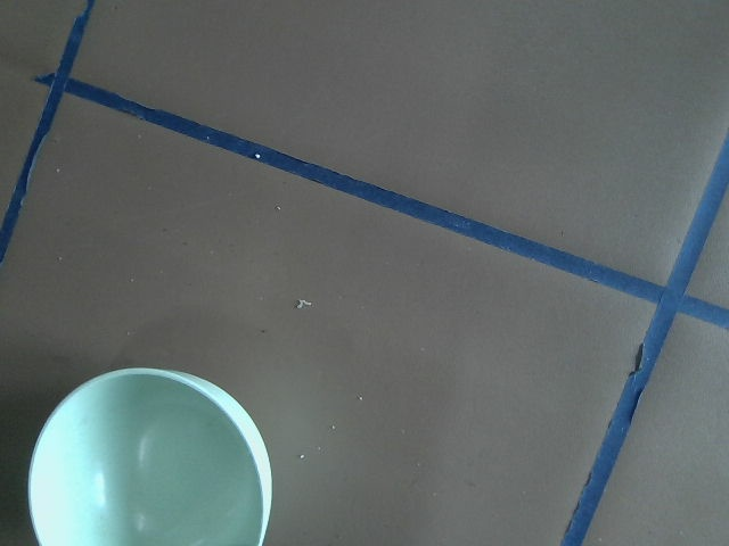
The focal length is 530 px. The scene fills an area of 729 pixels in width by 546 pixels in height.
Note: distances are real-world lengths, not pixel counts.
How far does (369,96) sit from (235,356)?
0.177 meters

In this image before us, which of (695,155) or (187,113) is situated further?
(187,113)

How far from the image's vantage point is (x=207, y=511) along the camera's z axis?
0.313 meters

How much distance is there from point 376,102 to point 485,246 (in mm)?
106

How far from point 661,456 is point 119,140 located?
0.372 metres

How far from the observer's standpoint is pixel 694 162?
0.285 meters

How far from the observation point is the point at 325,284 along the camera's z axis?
31.5 cm

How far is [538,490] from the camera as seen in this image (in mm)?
295

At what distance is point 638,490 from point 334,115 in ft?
0.896

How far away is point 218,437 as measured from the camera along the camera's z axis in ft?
1.031

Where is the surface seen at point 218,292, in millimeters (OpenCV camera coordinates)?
(-91, 13, 326)

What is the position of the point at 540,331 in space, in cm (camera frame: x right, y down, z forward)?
(9.8, 3.4, 29.6)

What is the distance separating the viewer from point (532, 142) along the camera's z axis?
0.977 ft

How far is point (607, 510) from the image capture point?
28.9 centimetres

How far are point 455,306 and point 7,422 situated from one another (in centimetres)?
30.3

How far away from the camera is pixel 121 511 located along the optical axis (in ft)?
1.015

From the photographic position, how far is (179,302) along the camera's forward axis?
1.081 ft

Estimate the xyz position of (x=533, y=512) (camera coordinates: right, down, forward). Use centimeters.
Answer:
(9.4, 13.5, 29.5)

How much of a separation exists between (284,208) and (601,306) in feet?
0.627

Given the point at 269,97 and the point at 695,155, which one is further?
the point at 269,97
